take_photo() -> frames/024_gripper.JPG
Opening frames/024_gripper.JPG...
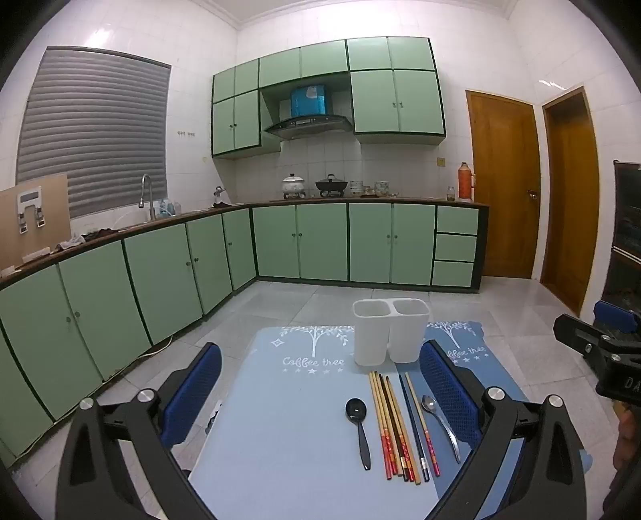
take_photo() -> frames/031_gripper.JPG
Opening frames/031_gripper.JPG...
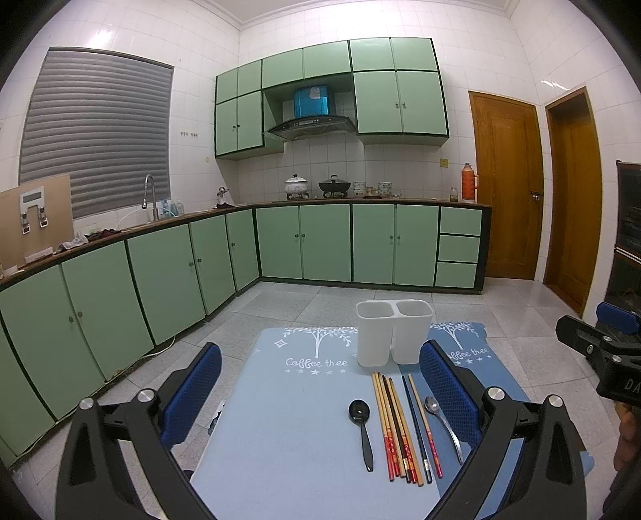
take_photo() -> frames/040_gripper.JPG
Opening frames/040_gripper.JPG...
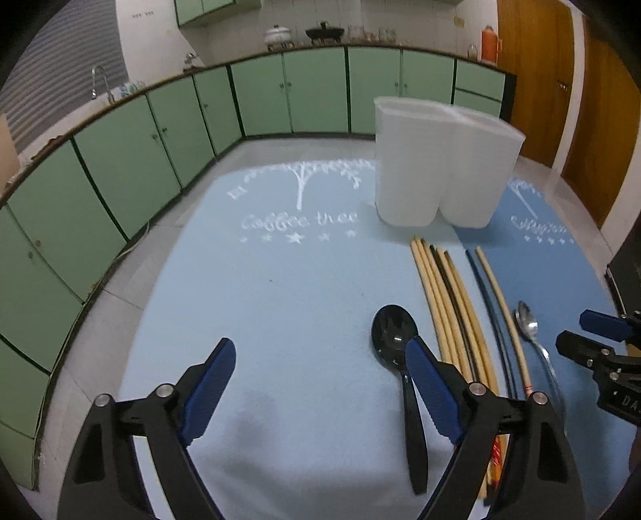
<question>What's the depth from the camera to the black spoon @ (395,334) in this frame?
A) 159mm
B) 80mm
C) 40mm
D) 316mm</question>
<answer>A)</answer>
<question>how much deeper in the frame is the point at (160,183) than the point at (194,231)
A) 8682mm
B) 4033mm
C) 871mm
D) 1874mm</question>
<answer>C)</answer>
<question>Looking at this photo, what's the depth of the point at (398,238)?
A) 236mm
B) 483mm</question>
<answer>A)</answer>
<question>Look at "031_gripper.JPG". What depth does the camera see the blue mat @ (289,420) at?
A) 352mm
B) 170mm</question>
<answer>A)</answer>
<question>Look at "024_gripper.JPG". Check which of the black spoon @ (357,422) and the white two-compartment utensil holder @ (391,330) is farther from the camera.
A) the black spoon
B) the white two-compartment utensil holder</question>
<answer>B)</answer>
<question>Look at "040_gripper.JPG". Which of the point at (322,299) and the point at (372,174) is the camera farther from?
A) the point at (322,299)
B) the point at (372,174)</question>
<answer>B)</answer>
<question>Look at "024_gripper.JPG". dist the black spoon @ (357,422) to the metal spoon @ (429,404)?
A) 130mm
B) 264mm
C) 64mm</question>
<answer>A)</answer>
